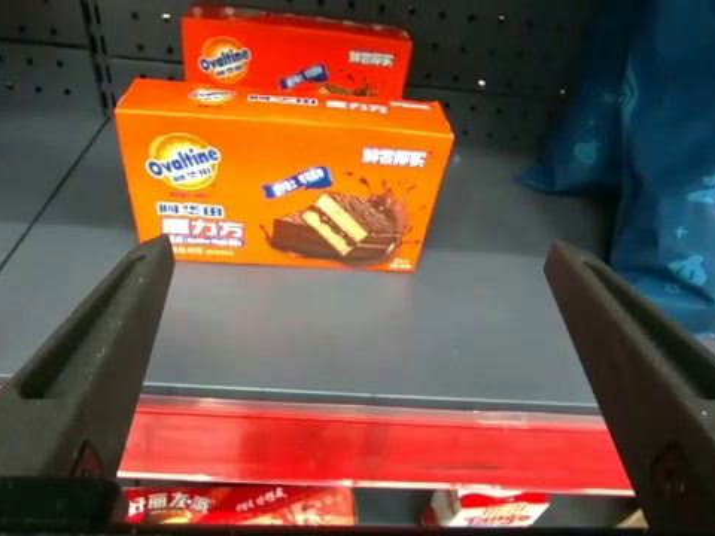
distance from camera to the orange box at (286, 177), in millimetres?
267 millimetres

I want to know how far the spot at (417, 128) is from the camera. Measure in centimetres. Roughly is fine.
26 centimetres

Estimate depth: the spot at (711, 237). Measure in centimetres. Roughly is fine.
28 centimetres

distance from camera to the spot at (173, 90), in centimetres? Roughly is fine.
25 centimetres

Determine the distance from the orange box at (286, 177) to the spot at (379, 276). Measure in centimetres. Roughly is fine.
10 centimetres

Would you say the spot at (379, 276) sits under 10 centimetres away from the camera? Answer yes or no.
no

